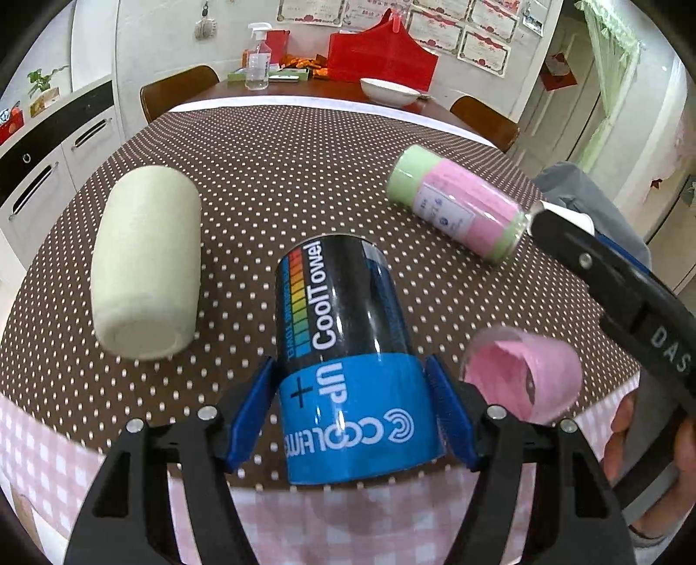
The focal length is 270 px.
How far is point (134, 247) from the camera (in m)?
0.101
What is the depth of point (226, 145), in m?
0.313
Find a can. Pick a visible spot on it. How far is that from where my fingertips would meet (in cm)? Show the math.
Where the fingertips would meet: pixel (349, 360), depth ~ 13.1 cm
Can: pixel (356, 409), depth ~ 8.6 cm
Ahead = object depth - fingertip depth = 8.6 - 13.1 = -4.5 cm
Right of the fingertips ~ 0.2 cm
Down from the fingertips ~ 0.6 cm
Straight-line distance = sqrt(ahead**2 + right**2 + down**2) = sqrt((-4.5)**2 + 0.2**2 + 0.6**2) = 4.5 cm
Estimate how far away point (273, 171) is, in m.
0.279
